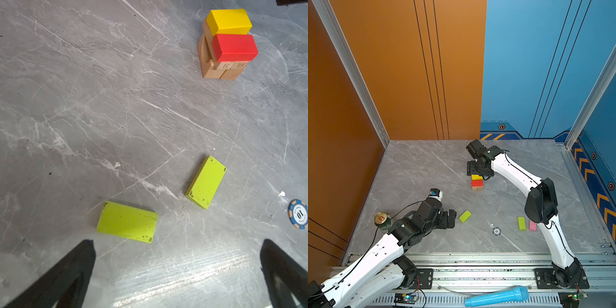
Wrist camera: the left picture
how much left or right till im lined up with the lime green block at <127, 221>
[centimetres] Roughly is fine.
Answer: left by 5
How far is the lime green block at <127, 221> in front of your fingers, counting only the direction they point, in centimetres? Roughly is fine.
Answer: 8
